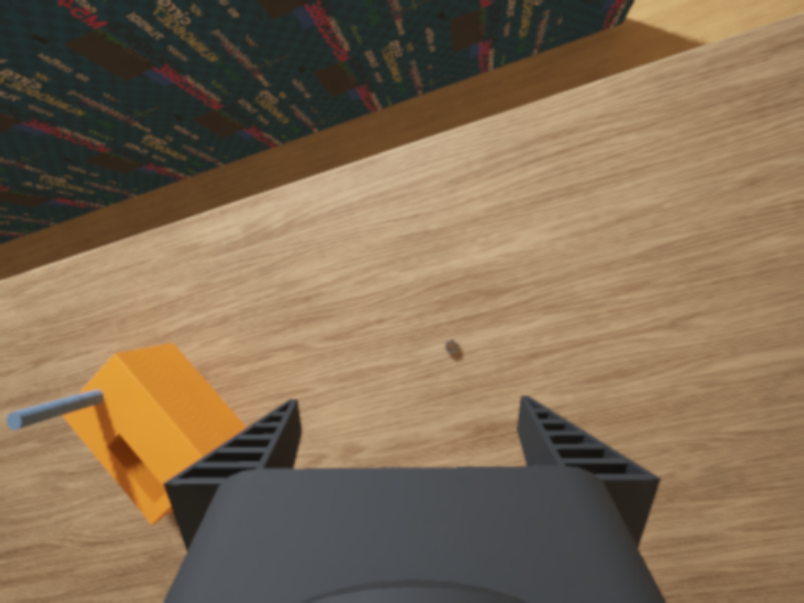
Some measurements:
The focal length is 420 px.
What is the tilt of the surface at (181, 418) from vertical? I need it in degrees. approximately 1 degree
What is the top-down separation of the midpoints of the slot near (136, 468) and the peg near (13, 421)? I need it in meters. approximately 0.06 m
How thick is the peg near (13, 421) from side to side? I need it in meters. approximately 0.01 m
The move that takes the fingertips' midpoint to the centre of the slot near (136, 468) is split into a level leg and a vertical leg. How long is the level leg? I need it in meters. approximately 0.25 m
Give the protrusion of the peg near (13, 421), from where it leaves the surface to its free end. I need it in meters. approximately 0.06 m
